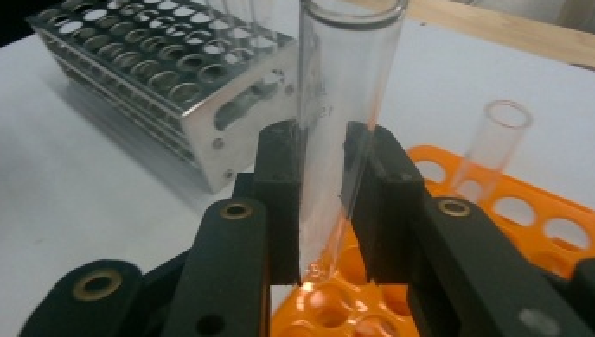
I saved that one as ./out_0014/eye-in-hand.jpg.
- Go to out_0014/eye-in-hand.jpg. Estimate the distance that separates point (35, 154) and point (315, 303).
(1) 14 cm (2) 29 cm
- (2)
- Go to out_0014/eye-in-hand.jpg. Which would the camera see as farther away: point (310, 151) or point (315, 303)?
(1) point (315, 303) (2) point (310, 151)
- (1)
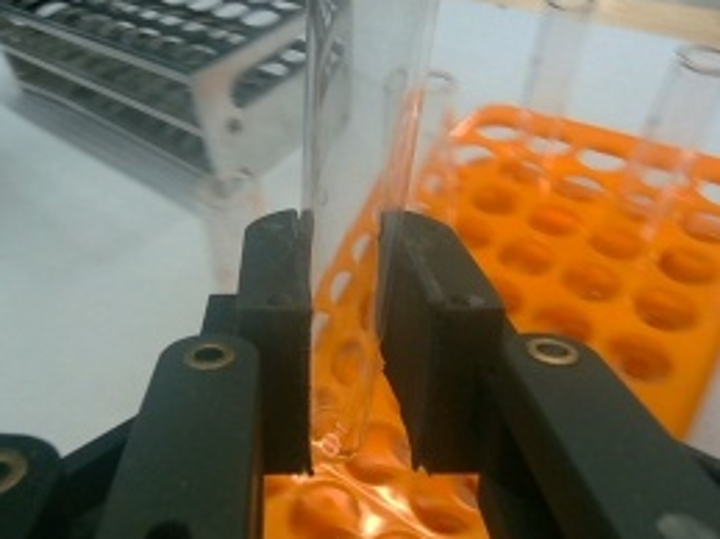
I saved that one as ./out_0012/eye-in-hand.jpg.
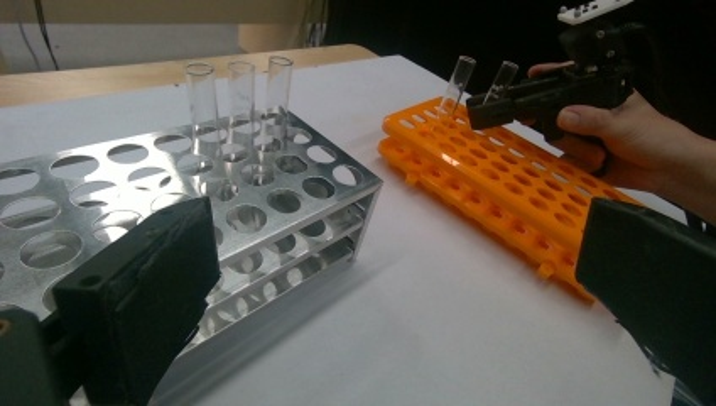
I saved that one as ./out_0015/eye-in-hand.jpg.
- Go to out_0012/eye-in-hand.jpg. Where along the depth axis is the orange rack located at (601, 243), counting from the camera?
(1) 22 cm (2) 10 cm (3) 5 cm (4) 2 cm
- (1)
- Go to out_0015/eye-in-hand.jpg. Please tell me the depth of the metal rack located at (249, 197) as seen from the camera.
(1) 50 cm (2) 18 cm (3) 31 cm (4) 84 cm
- (2)
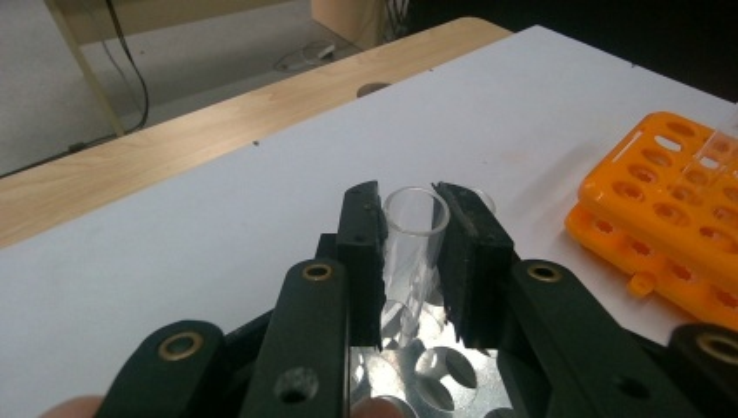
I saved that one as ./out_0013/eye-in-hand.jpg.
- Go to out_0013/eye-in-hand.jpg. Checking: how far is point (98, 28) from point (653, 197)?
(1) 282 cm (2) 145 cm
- (2)
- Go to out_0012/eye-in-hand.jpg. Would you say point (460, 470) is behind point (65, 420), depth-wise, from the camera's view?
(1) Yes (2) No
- (2)
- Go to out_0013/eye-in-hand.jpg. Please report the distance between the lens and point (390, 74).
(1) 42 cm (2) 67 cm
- (1)
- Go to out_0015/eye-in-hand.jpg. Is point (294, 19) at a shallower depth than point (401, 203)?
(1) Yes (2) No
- (2)
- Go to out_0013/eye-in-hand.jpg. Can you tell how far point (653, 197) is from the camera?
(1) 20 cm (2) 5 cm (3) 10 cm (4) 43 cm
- (1)
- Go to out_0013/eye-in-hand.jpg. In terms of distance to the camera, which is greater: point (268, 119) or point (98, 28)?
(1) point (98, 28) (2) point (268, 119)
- (1)
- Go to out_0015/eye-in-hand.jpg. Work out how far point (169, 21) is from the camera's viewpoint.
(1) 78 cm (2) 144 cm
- (2)
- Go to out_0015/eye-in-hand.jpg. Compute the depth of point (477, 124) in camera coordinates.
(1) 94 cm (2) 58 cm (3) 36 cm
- (3)
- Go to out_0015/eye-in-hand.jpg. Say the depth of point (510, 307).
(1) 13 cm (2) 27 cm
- (2)
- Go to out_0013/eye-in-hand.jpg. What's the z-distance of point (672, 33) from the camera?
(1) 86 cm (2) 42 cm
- (1)
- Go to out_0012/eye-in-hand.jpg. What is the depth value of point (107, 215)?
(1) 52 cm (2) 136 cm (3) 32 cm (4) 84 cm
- (3)
